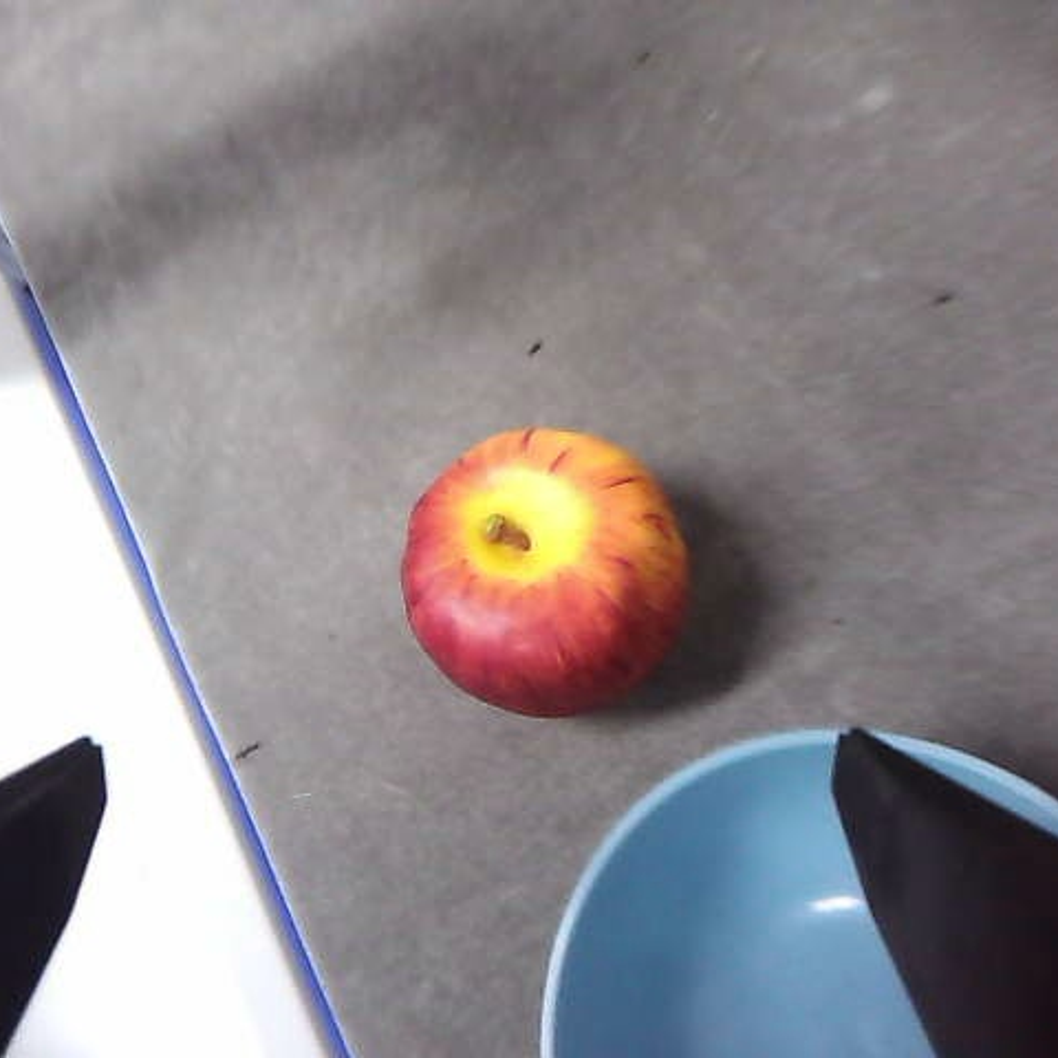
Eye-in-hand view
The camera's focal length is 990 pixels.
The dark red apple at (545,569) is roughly 7 cm across.
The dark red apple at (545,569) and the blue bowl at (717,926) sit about 9 cm from each other.
